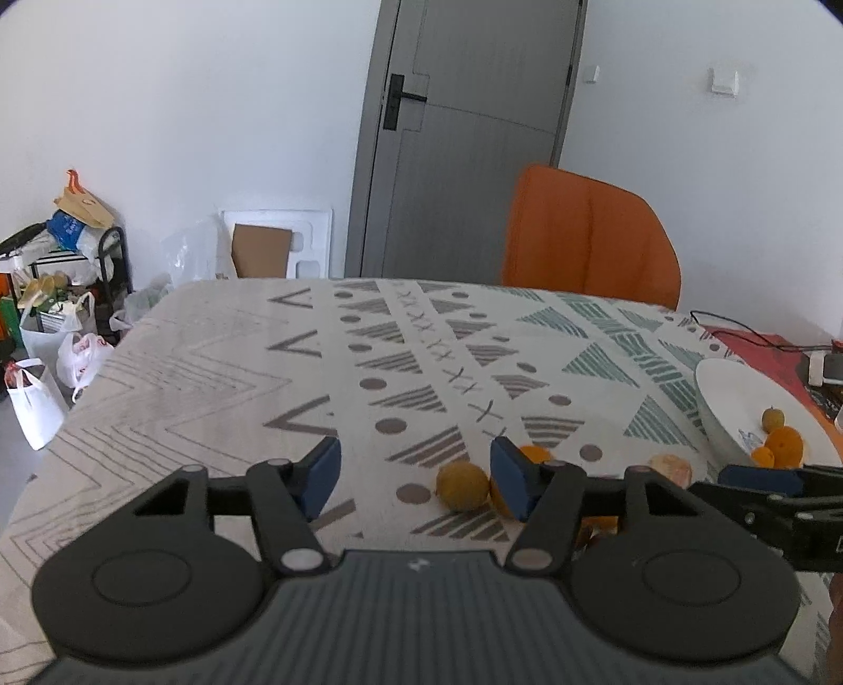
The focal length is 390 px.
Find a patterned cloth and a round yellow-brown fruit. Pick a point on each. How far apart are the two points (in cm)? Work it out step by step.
Patterned cloth: at (235, 374), depth ≈ 25.2 cm
Round yellow-brown fruit: at (461, 481), depth ≈ 18.3 cm
Gap in the image plane ≈ 15.5 cm
Depth gap = 25.2 - 18.3 = 6.9 cm
Total distance = √(gap in the image plane² + depth gap²) = √(15.5² + 6.9²) = 17.0 cm
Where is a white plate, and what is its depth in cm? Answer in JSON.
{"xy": [733, 393], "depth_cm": 30.3}
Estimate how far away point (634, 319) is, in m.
0.458
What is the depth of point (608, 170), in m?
1.260
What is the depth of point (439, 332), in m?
0.342
